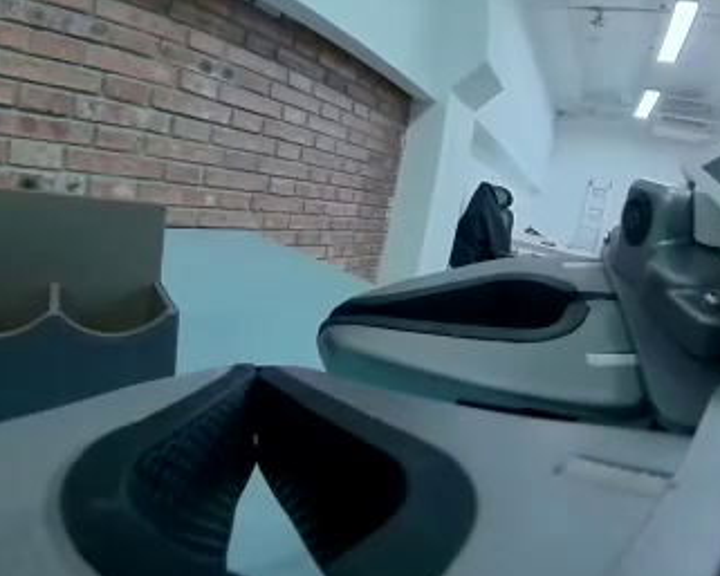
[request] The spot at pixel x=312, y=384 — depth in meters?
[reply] 0.102 m
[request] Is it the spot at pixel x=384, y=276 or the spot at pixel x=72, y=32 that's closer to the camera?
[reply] the spot at pixel x=72, y=32
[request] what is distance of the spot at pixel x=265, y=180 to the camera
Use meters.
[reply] 0.922 m
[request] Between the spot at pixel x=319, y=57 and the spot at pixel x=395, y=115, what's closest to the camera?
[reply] the spot at pixel x=319, y=57
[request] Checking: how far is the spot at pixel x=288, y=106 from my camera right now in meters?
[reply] 0.889 m
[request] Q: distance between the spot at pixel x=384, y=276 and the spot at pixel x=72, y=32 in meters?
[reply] 1.504 m
